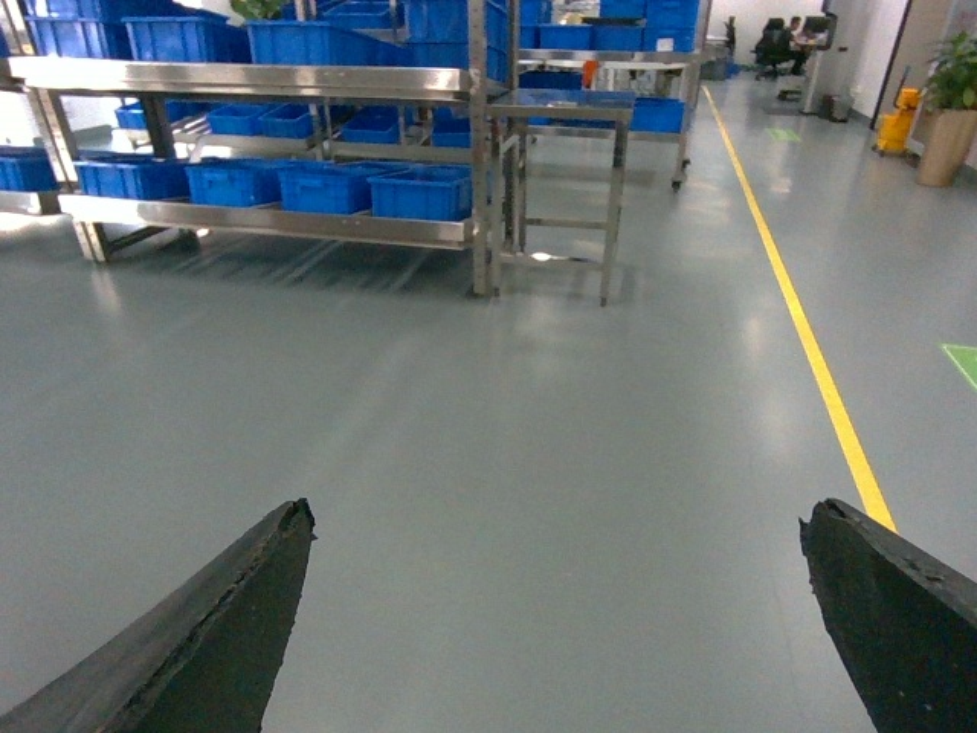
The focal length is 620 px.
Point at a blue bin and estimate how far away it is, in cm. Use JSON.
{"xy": [425, 191], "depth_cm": 236.3}
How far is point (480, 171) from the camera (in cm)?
237.0
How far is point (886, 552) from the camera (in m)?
0.086
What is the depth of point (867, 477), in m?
1.643
